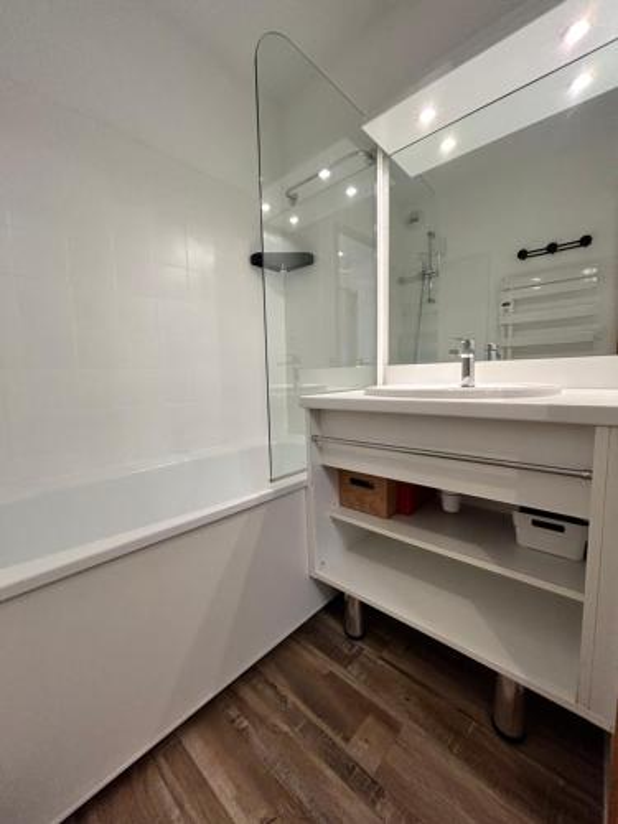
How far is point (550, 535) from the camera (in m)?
0.899
